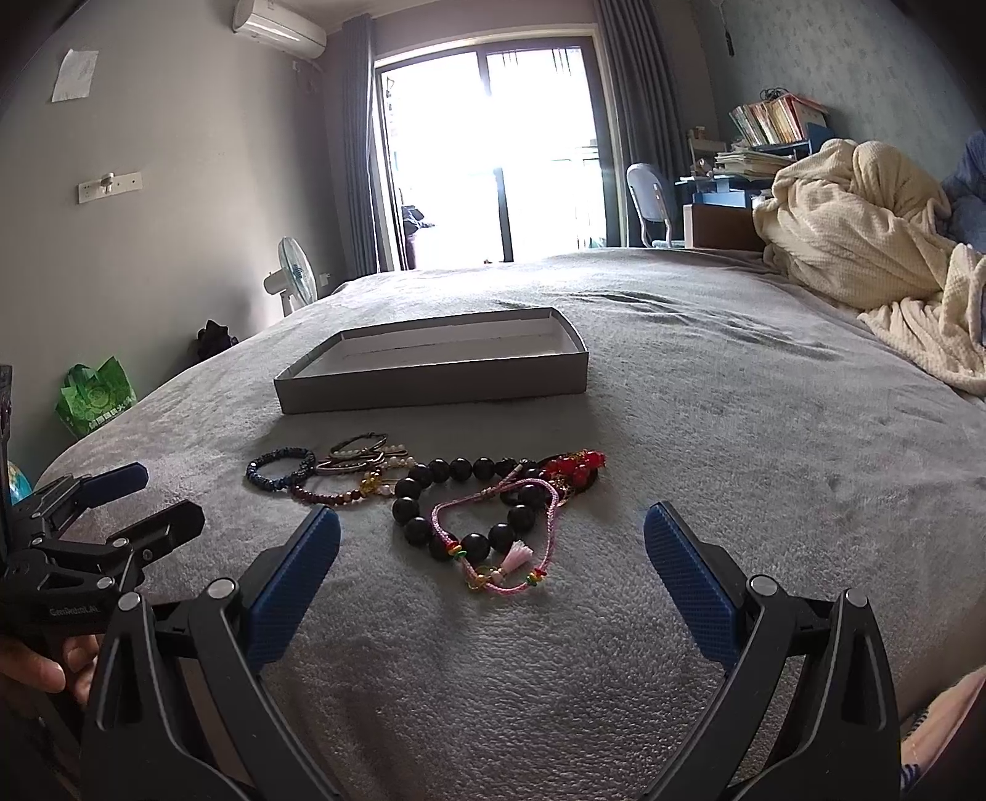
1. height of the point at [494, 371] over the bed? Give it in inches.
Around 1.0 in.
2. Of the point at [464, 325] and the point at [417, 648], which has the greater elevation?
The point at [464, 325].
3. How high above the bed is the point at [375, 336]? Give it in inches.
Around 0.7 in.
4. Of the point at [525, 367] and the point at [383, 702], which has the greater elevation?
The point at [525, 367].
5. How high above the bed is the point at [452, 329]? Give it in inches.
Around 0.7 in.
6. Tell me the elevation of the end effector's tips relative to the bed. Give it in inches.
Around 1.9 in.
